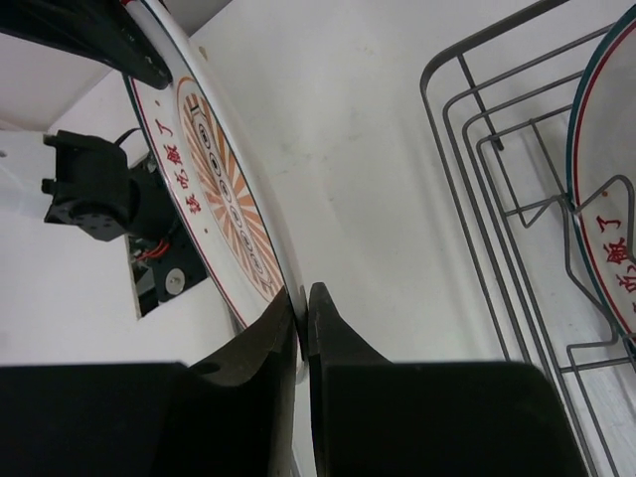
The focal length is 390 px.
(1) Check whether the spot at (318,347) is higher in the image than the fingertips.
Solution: no
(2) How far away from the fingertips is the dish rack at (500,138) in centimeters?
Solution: 24.6
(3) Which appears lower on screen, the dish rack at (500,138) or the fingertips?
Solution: the fingertips
